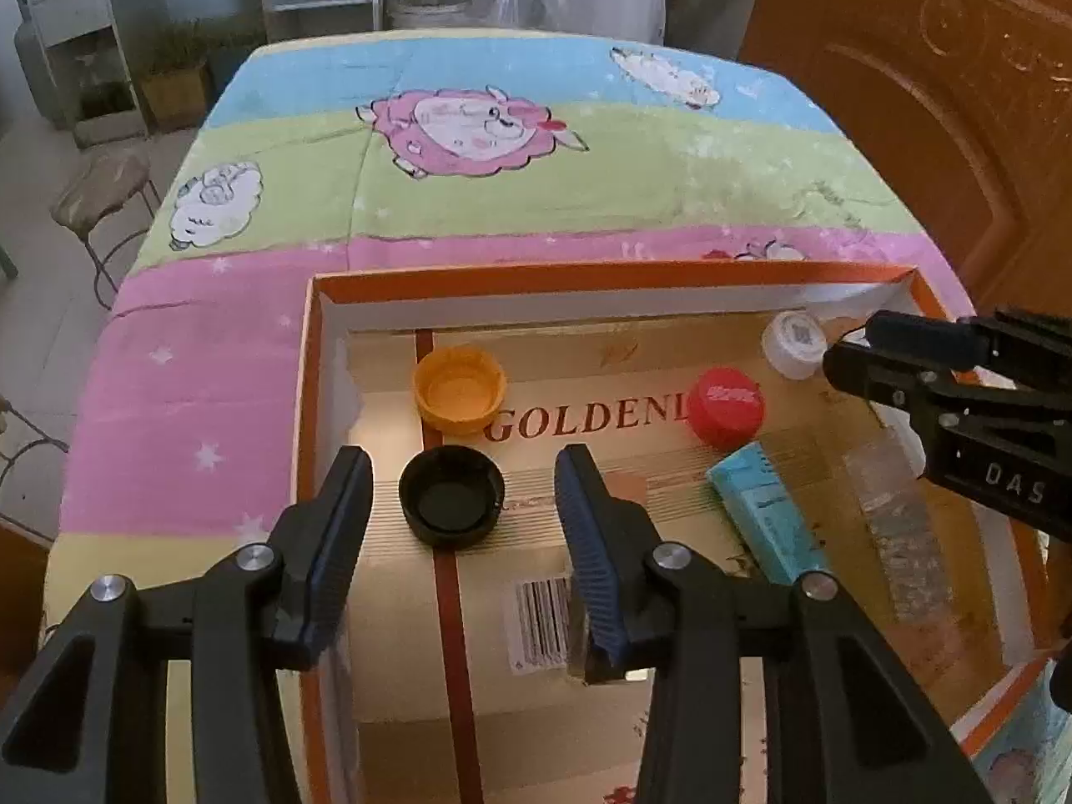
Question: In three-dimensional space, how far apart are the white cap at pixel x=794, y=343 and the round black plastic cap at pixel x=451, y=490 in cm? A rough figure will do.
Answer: 15 centimetres.

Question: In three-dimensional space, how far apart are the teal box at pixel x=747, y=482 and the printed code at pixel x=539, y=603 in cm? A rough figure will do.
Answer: 8 centimetres.

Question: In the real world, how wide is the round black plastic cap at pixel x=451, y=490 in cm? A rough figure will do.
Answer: 3 centimetres.

